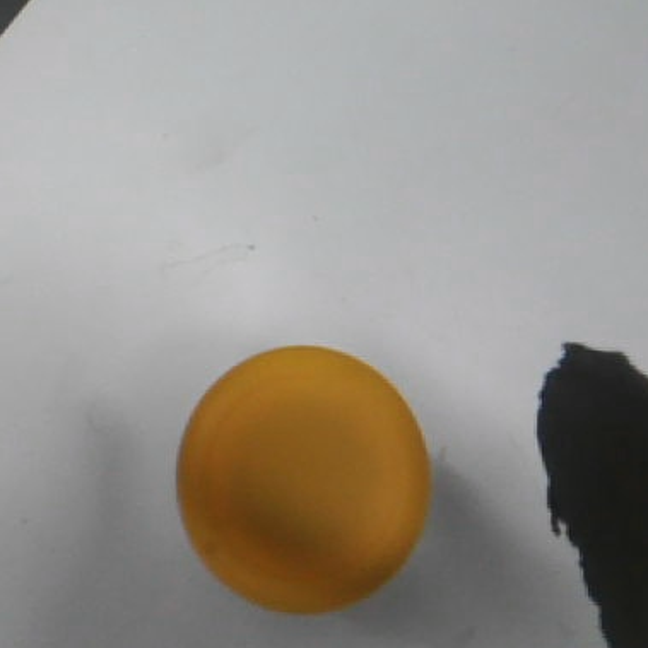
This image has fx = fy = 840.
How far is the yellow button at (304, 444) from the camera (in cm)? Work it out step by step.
Physical size: about 3.8 cm
Edge pixels: (304, 347), (304, 611)
Size in pixels = 611 - 347 = 264 px
Distance = focal length * physical size / size in pixels = 840 * 3.8 / 264 = 12.1 cm
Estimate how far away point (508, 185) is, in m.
0.22
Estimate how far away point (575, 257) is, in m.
0.22
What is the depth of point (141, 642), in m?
0.19
